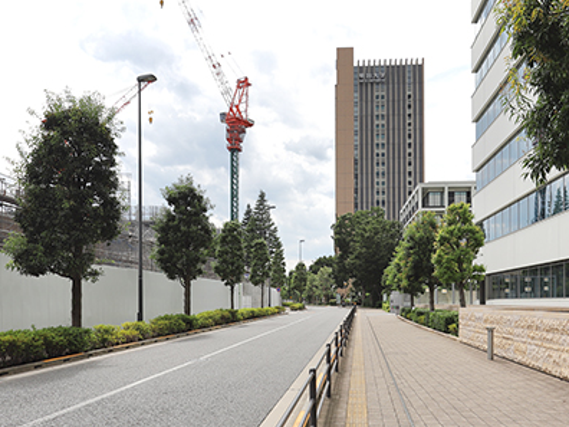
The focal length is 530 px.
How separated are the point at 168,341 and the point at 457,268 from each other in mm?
14733

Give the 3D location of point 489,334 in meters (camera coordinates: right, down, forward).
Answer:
(5.77, 3.40, 14.79)

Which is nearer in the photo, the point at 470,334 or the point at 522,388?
the point at 522,388

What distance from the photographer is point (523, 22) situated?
5.96 meters

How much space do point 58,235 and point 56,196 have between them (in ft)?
3.92

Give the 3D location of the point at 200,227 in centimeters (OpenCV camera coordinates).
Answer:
(-474, 81, 3063)

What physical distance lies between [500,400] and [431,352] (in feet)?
25.8

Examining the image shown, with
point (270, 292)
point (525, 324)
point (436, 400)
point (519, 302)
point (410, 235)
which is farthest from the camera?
point (270, 292)

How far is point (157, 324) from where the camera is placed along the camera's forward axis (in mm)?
23421

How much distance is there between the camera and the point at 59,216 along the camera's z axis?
16.7 metres

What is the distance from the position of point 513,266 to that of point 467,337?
9.46 m

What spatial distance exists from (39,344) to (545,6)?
13.9 metres

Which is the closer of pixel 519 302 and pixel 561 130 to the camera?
pixel 561 130

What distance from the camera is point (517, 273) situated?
27554 millimetres

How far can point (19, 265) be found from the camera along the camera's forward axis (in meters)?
16.6

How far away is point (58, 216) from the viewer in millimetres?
16778

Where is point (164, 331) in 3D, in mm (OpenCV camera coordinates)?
(-5223, 5161, 23775)

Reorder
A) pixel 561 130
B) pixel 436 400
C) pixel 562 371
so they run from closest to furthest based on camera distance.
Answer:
1. pixel 561 130
2. pixel 436 400
3. pixel 562 371

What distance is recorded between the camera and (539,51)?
19.7ft

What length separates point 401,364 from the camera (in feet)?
45.9

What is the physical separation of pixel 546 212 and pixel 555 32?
18952 mm

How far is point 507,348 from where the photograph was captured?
15.1 metres

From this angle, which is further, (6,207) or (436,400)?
(6,207)
